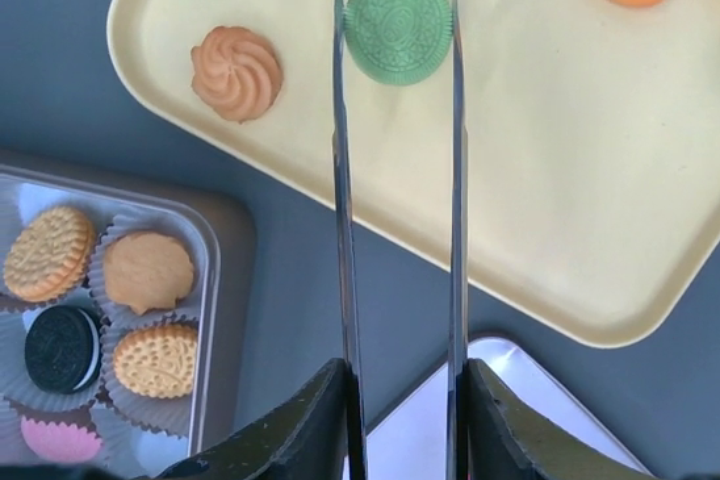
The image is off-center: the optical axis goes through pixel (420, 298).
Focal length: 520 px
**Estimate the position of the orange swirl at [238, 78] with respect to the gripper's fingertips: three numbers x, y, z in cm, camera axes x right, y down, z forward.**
[-8.0, -12.2, 8.7]

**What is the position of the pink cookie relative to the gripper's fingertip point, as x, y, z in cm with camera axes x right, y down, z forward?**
[-19.0, 5.7, 12.4]

